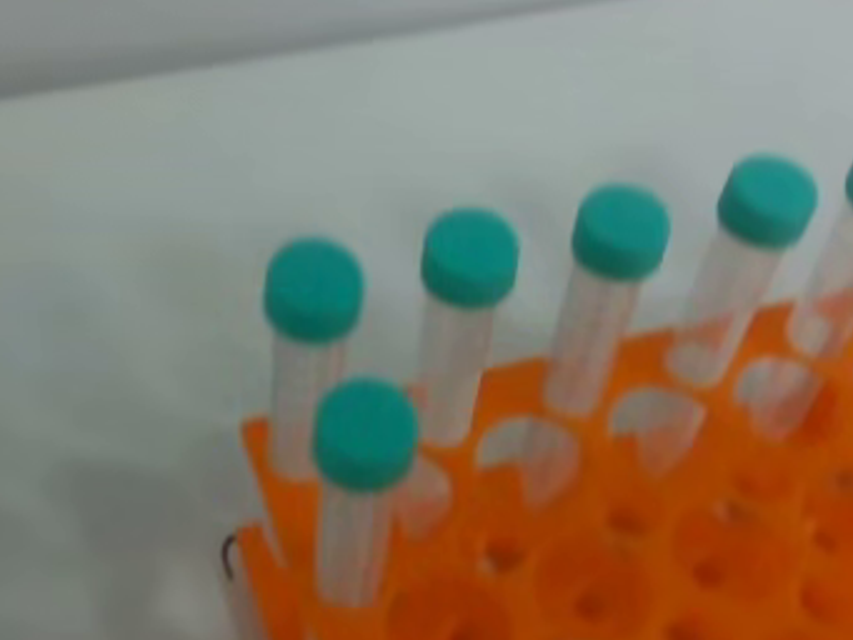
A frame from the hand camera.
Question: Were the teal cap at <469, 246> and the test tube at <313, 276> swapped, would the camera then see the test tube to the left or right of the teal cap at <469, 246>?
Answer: Right.

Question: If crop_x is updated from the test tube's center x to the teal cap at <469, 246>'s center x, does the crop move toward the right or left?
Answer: Right.

